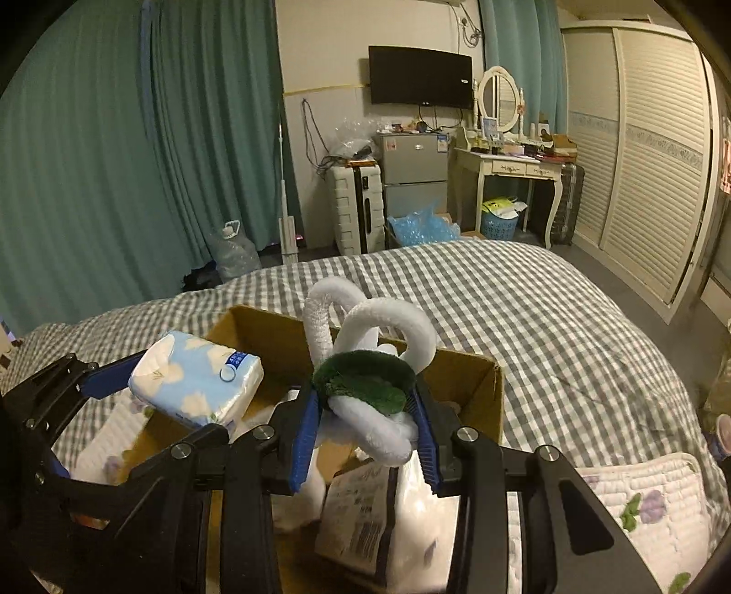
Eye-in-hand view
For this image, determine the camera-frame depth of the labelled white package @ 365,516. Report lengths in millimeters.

118 millimeters

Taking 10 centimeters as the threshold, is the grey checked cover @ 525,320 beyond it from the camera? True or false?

true

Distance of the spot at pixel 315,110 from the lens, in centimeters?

148.9 centimeters

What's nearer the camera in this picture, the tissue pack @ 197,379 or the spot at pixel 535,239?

the tissue pack @ 197,379

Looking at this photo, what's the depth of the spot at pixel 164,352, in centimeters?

13.7 centimeters

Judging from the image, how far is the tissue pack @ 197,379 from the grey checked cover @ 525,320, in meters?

0.364 meters

